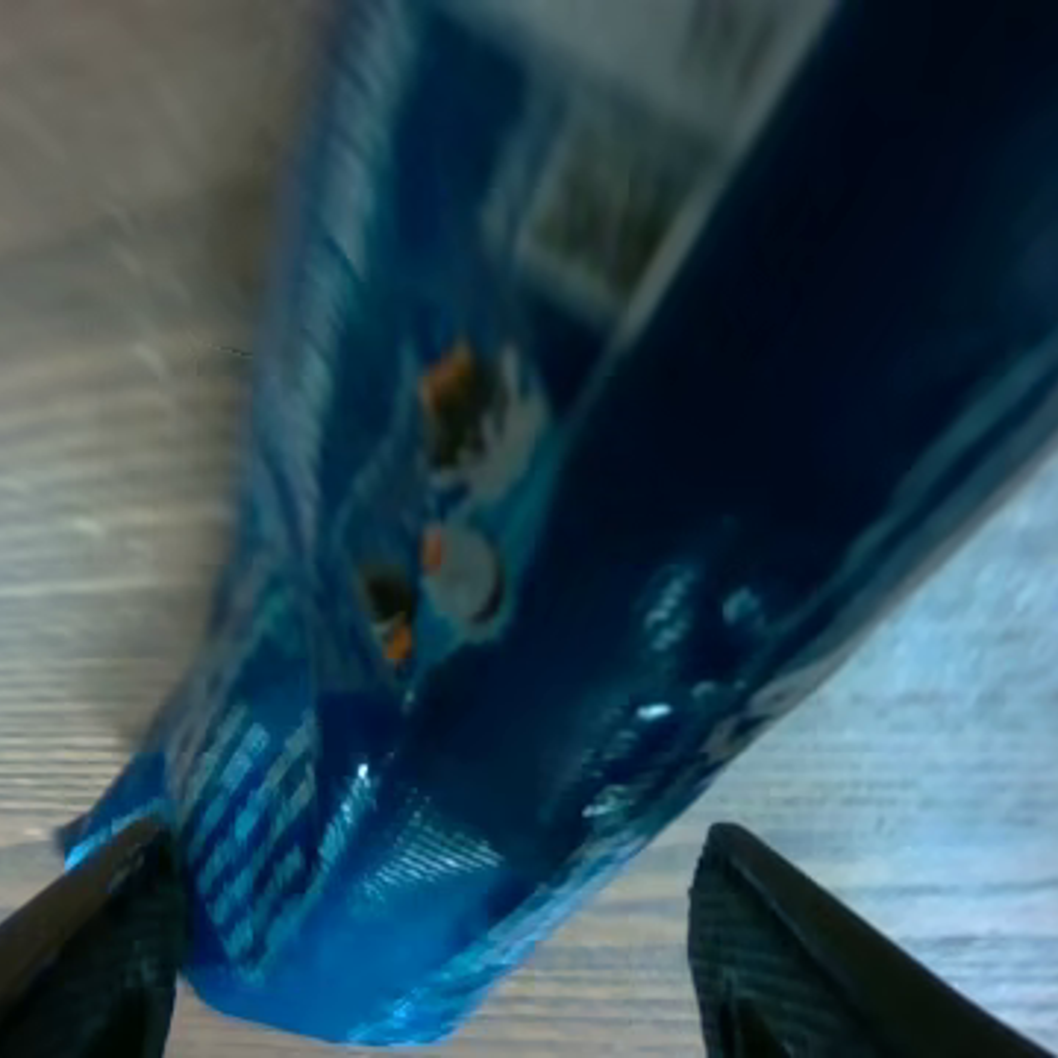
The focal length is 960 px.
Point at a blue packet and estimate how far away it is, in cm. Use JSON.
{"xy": [739, 254], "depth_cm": 7.0}
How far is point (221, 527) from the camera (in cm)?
11.2
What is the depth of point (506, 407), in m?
0.080
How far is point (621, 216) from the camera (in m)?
0.072
